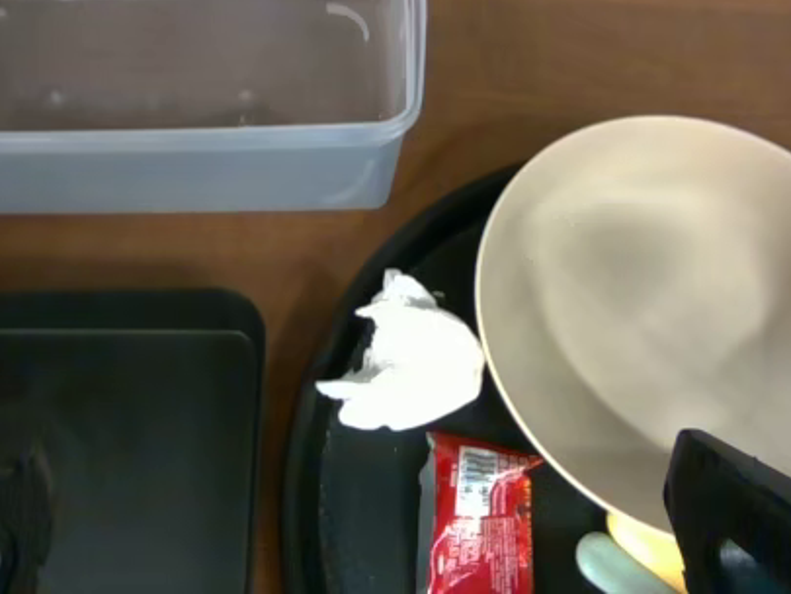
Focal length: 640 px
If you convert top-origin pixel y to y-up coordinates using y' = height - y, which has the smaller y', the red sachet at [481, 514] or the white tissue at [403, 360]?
the red sachet

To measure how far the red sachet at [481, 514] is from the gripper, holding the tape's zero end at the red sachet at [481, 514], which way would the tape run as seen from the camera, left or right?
left

